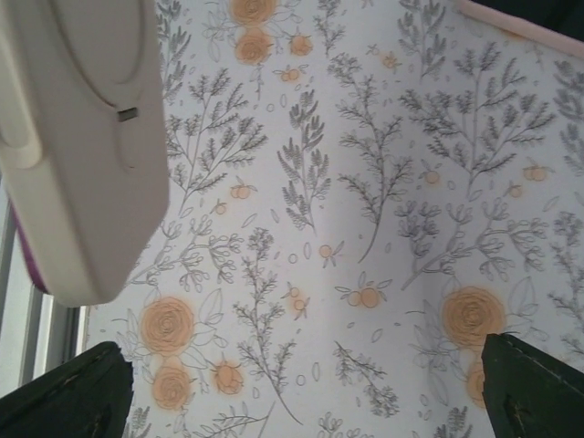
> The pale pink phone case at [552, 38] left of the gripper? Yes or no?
No.
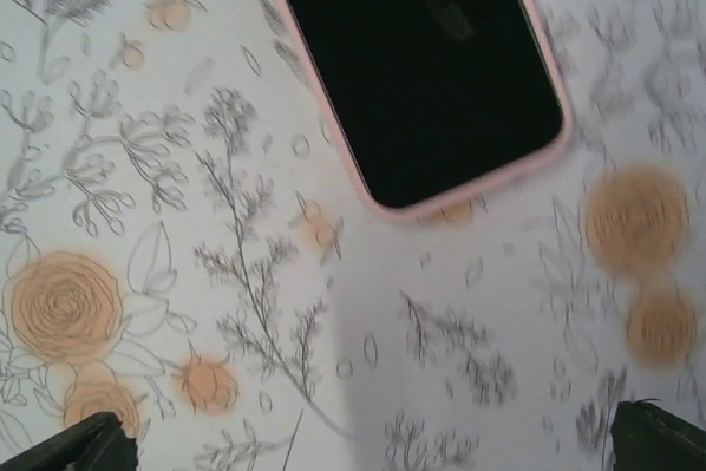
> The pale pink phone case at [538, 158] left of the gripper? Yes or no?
No.
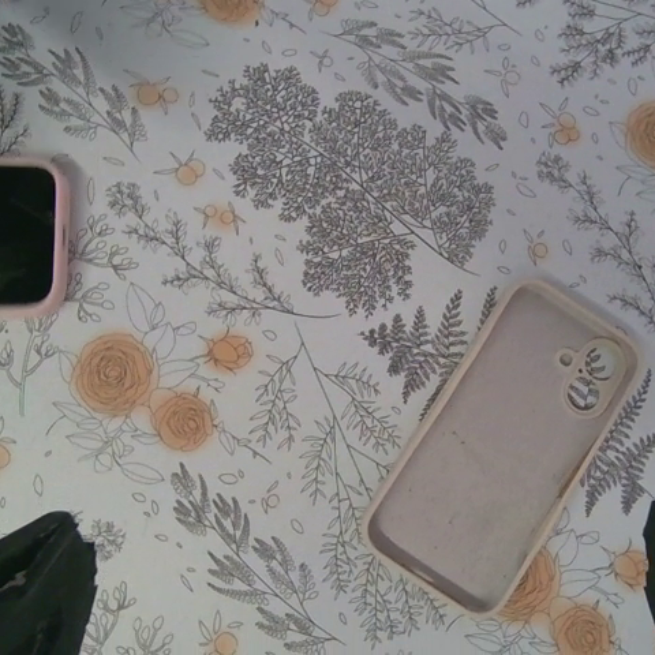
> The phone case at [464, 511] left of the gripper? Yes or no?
No.
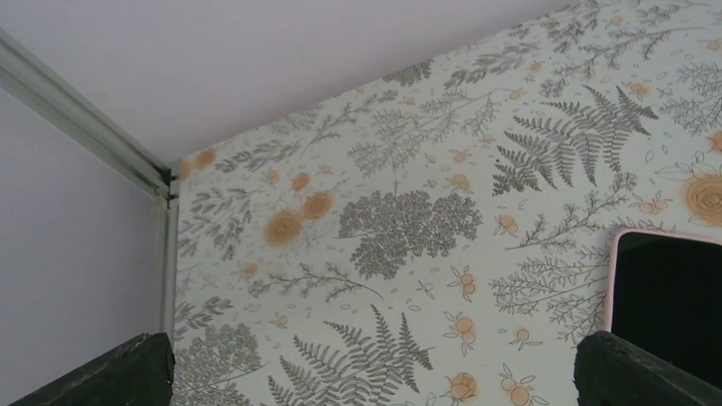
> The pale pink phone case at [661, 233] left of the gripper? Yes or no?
No.
